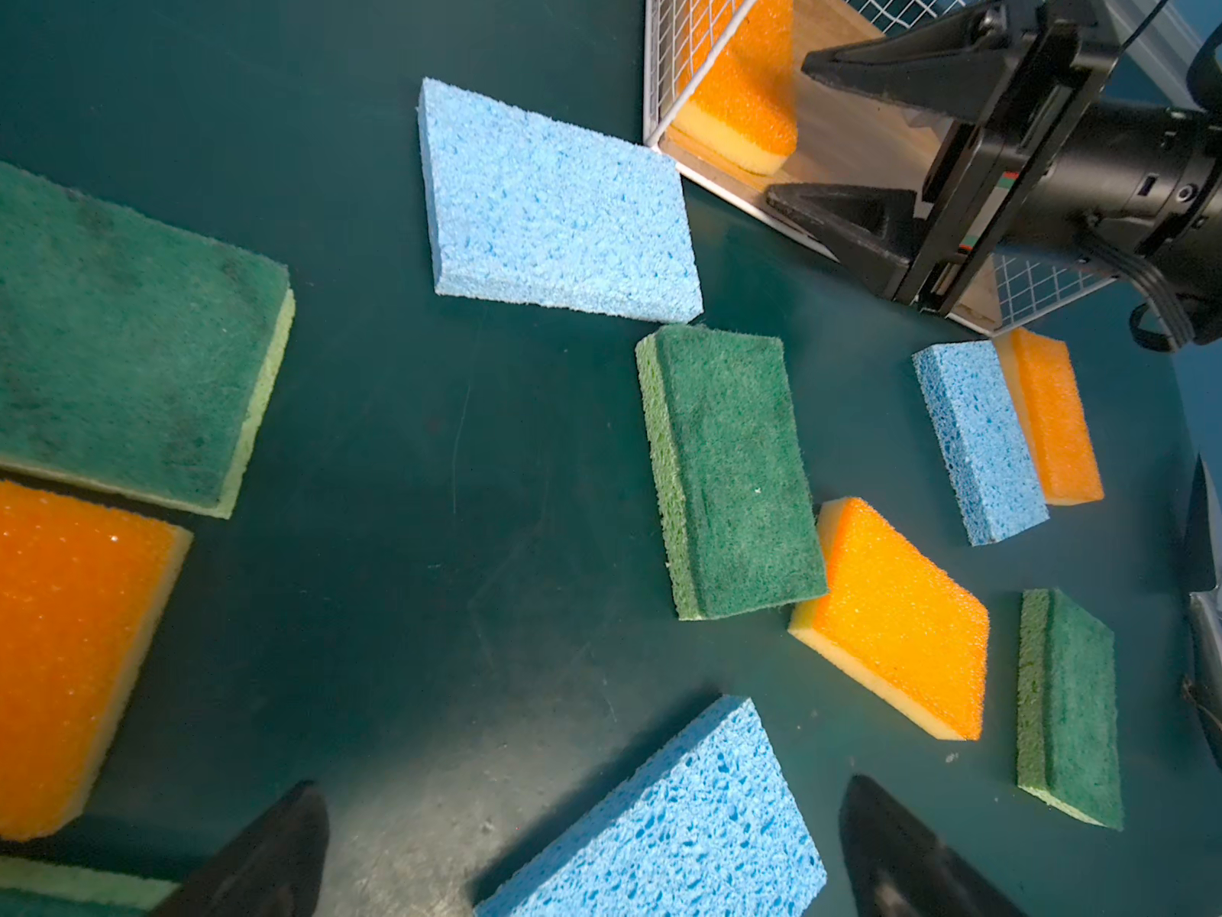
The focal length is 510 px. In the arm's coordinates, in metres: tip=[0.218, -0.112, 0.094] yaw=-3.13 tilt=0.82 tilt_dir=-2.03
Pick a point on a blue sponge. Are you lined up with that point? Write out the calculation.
Blue sponge: pixel (661, 834)
Spot straight below the gripper: (472, 708)
Error right in the image ~ 0.063 m
Error up in the image ~ -0.039 m
Image right, in the arm's axes = (cos(yaw), sin(yaw)) = (cos(-3.13), sin(-3.13)) = (-1.000, -0.012)
Image up, in the arm's axes = (-sin(yaw), cos(yaw)) = (0.012, -1.000)
Move = error right * image right + error up * image up = 0.063 * (-1.000, -0.012) + (-0.039) * (0.012, -1.000) = (-0.063, 0.038) m
Target = tip + move = (0.218, -0.112) + (-0.063, 0.038) = (0.155, -0.074) m
Distance to move = sqrt((-0.063)**2 + 0.038**2) = 0.074 m
Lined up (within 0.02 m)? 0.074 >= 0.02, so no
